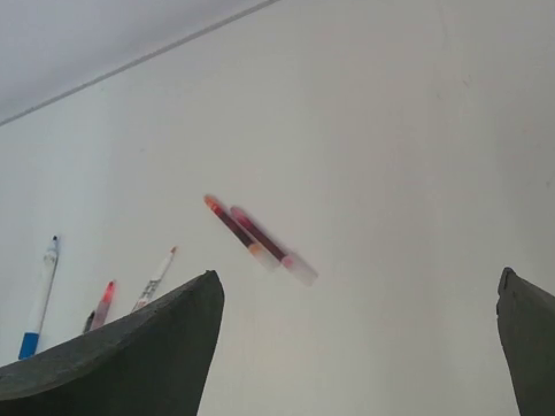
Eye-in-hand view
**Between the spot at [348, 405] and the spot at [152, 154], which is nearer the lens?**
The spot at [348, 405].

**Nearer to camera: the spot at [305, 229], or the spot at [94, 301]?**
It's the spot at [305, 229].

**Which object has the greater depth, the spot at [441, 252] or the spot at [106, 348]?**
The spot at [441, 252] is farther.

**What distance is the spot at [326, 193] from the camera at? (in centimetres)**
About 52.8 cm.

